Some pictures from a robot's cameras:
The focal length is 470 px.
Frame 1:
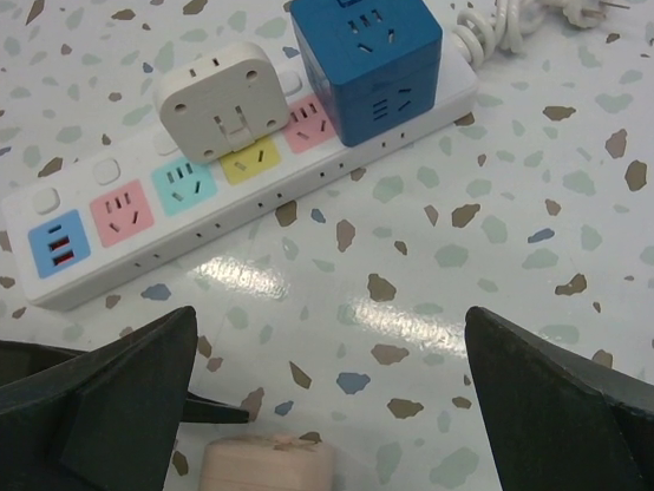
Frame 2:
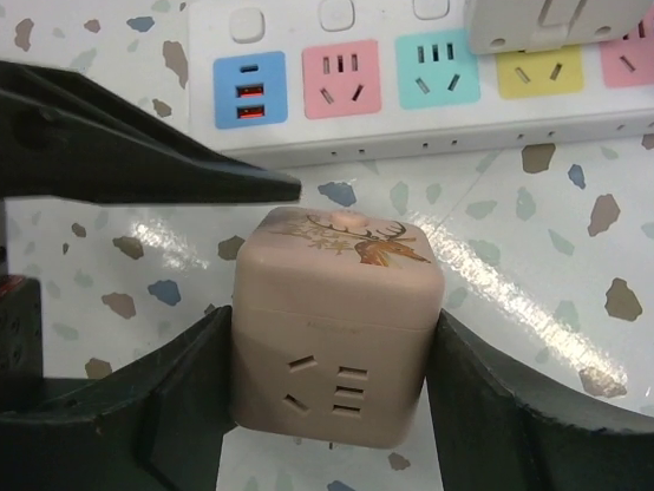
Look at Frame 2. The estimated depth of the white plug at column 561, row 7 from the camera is 17 centimetres.
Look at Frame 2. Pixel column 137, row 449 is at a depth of 8 centimetres.
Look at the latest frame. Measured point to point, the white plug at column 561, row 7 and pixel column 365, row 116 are 8 centimetres apart.
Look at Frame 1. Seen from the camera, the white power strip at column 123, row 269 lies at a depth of 28 centimetres.
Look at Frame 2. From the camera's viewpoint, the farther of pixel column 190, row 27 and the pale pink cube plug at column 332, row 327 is pixel column 190, row 27.
